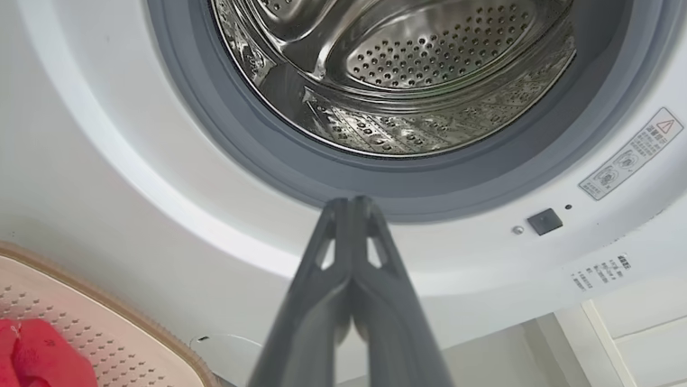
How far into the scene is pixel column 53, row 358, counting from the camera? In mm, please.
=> about 370 millimetres
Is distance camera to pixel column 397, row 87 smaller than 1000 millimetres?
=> yes
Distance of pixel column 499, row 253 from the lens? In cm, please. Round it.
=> about 40 centimetres
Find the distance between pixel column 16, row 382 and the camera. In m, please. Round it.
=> about 0.32 metres
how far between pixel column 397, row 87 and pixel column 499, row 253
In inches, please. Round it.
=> about 15 inches
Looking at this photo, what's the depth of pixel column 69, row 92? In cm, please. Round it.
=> about 33 centimetres
